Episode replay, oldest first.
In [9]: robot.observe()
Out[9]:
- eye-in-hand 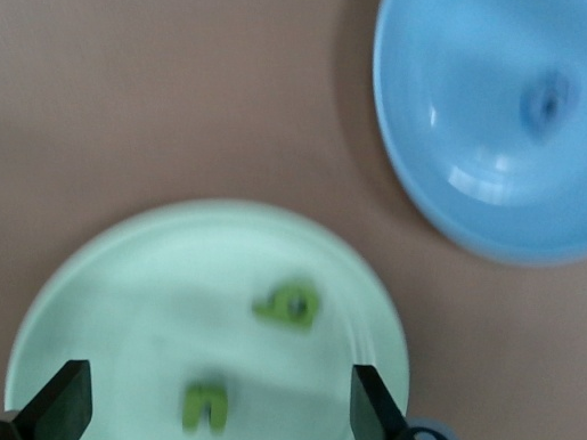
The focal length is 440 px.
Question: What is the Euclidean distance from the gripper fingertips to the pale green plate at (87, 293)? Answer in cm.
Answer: 8.6 centimeters

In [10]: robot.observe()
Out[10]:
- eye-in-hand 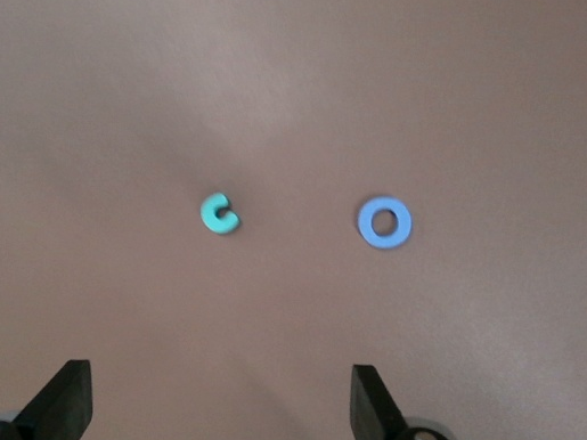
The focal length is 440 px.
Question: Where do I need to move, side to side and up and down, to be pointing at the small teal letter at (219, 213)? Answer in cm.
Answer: Left 1.1 centimeters, up 5.3 centimeters

